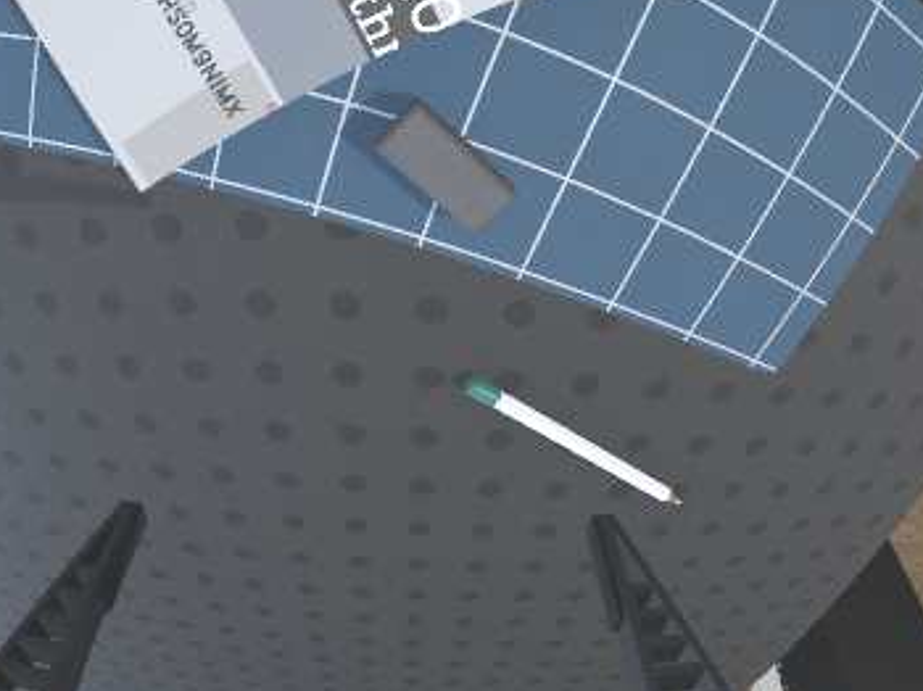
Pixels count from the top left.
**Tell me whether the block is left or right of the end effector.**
right

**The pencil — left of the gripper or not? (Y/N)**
N

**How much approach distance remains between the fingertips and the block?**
116 millimeters

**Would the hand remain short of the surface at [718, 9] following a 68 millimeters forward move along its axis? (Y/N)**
Y

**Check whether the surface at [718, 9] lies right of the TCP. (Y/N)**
Y

